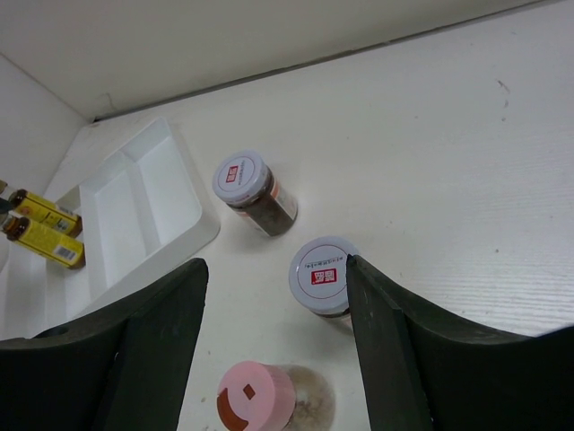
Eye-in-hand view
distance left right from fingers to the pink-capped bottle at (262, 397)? Estimate: 0.5 inches left.
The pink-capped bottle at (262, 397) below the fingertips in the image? Yes.
